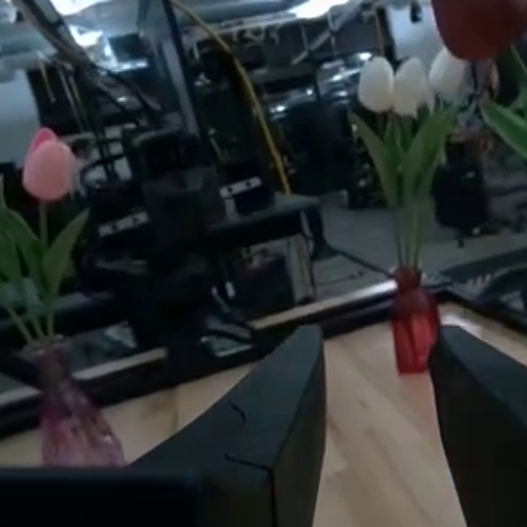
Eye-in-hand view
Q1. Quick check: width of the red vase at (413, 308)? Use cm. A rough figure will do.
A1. 5 cm

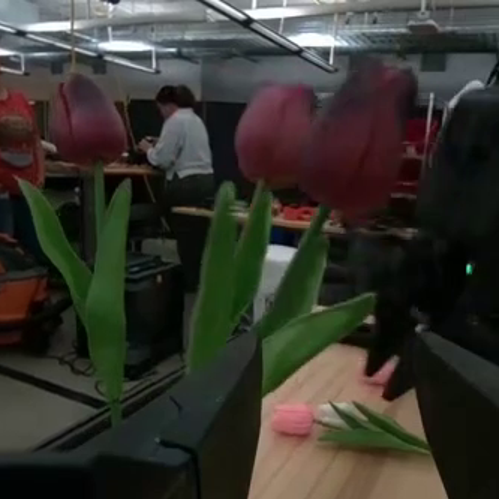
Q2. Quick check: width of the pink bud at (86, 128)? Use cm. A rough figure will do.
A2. 3 cm

